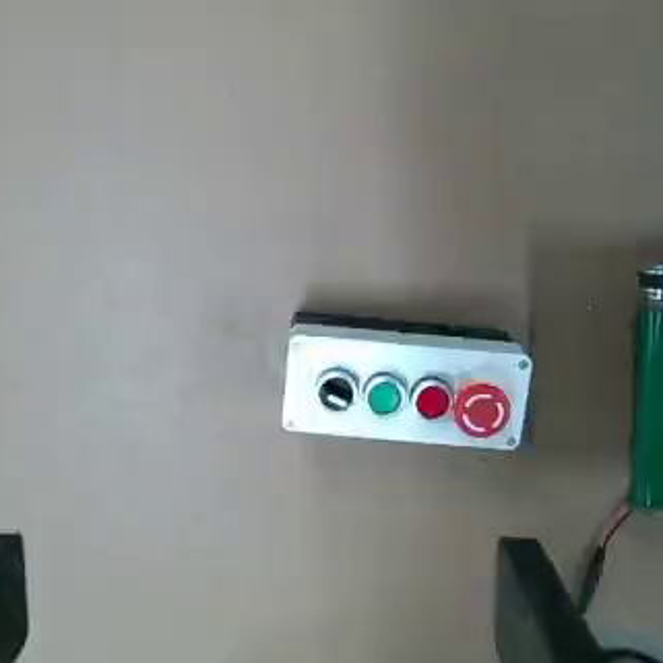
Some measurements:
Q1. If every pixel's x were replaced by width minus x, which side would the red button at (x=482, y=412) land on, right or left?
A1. left

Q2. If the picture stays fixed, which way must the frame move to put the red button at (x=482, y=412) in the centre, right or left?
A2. right

